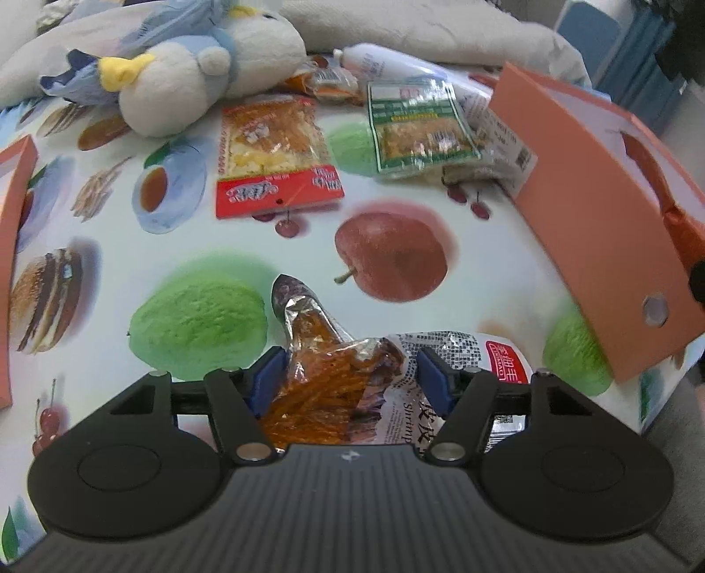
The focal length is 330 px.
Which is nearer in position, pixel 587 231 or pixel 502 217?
pixel 587 231

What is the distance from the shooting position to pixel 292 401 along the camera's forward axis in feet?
0.428

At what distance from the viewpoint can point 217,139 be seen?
0.284 m

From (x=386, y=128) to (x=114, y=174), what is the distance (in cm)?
27.5

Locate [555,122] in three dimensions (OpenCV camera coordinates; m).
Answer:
(0.178, -0.135, 0.225)

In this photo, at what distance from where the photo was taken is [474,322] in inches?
8.73

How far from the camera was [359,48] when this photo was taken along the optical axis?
0.352 m

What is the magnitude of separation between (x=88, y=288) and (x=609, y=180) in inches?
15.62

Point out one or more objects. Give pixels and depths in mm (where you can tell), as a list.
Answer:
- green packet (419,128): 301 mm
- white bottle (388,62): 347 mm
- red-labelled clear packet (273,163)
- plush bird (198,75): 230 mm
- white shrimp packet (445,348)
- orange-strip snack packet (326,375): 135 mm

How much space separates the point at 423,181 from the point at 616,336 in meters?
0.225

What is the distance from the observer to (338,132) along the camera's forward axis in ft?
1.037

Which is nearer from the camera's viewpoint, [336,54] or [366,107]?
[366,107]

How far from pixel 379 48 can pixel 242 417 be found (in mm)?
438

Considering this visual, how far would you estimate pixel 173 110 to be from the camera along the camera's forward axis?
0.778ft

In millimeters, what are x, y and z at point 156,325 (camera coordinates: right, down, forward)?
(-123, 30, 181)

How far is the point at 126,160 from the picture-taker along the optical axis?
9.94 inches

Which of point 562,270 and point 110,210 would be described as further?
point 562,270

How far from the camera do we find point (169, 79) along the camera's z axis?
8.42 inches
